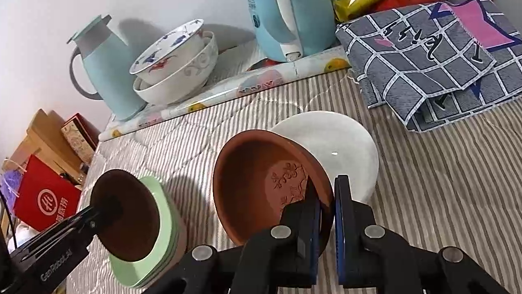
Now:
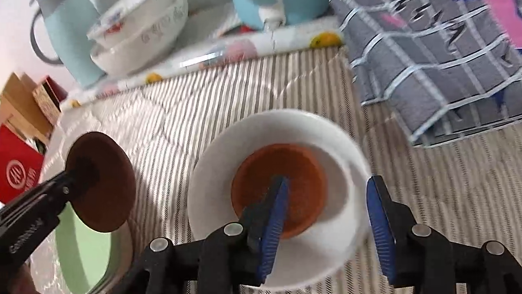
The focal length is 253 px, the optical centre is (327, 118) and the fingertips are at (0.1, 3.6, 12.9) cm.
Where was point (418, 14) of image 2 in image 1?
[403, 35]
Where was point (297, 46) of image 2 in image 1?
[314, 72]
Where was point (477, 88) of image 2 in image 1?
[454, 83]
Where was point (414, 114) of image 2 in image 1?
[403, 105]
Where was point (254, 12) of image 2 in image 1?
[276, 47]
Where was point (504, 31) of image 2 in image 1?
[473, 36]
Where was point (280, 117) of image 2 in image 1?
[310, 118]
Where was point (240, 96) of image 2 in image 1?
[273, 113]
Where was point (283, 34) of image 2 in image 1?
[302, 63]
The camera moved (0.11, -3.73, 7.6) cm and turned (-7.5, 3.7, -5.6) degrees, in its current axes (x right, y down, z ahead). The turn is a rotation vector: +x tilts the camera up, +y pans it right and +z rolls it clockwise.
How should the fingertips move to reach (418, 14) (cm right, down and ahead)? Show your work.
Match in image 1: (403, 35)
Lens distortion: too large to triangulate
Estimated depth ~ 23.6 cm
Right of the camera ~ 9.4 cm
Down from the camera ~ -10.9 cm
Offset = (right, down, depth) - fingertips = (9.4, -10.9, 23.6) - (0.1, 3.6, 12.9) = (9.3, -14.5, 10.7) cm
Between the fingers? no
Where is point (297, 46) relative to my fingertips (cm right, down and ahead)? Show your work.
Match in image 1: (314, 72)
Lens distortion: small
Corrected for the turn = (314, 72) rotated by (7.5, -3.7, 5.6) degrees = (303, 35)
Parallax in y = 35 - 46 = -11 px
Pixels from centre = 35 - 118 = -83 px
Depth = (focal length * move down - pixels from centre * move ahead) / parallax = (253 * (-3.73) - (-83) * 7.6) / (-11) = (-943.69 - (-630.8)) / (-11) = -312.89 / (-11) = 28.4 cm
Right of the camera ~ -3.5 cm
Down from the camera ~ -8.3 cm
Offset = (right, down, depth) - fingertips = (-3.5, -8.3, 28.4) - (0.1, 3.6, 12.9) = (-3.6, -11.9, 15.5) cm
Between the fingers? no
